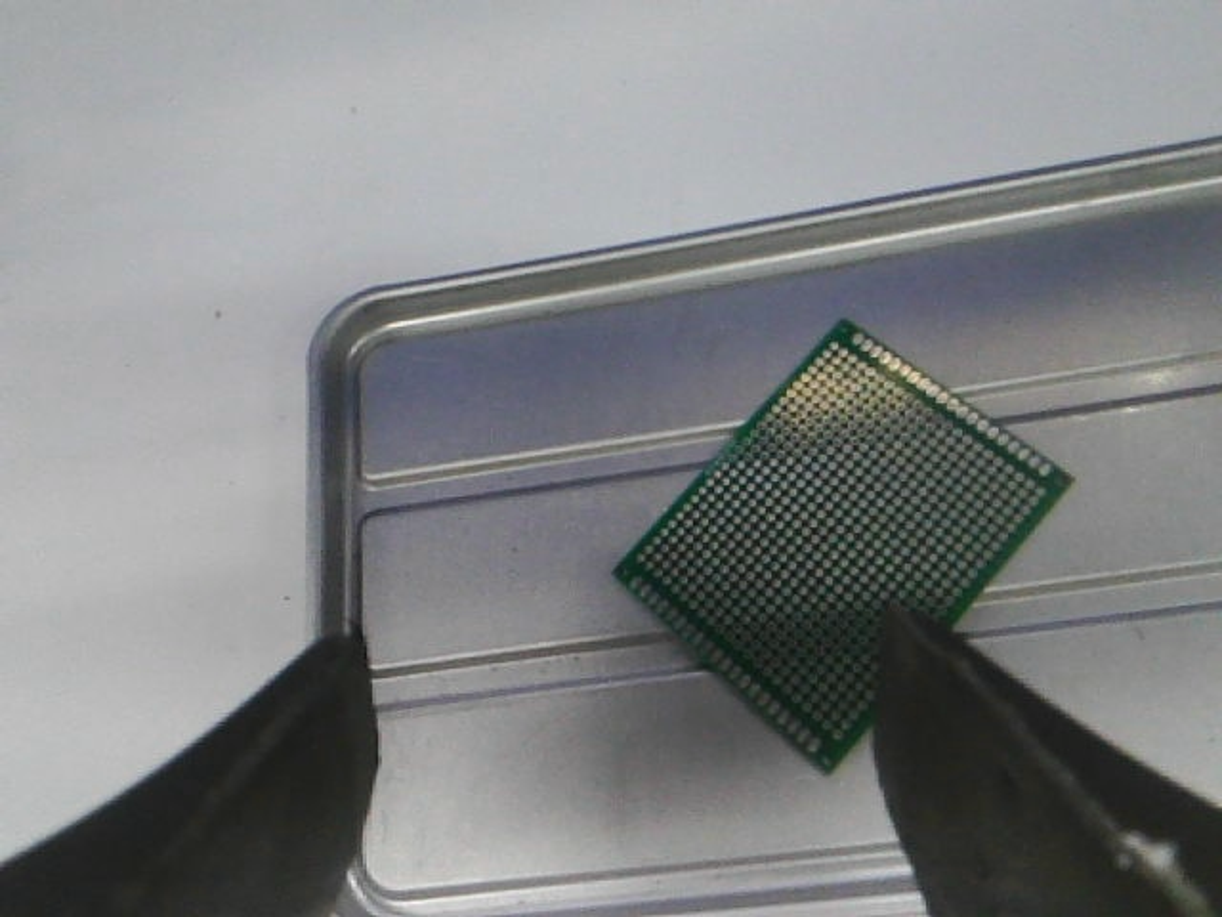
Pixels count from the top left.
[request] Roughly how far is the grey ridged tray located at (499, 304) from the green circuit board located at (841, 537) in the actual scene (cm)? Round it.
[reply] 10
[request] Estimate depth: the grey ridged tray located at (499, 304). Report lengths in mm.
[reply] 236
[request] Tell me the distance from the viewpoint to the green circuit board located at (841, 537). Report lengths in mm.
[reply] 204
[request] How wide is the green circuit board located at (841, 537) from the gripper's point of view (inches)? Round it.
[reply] 3
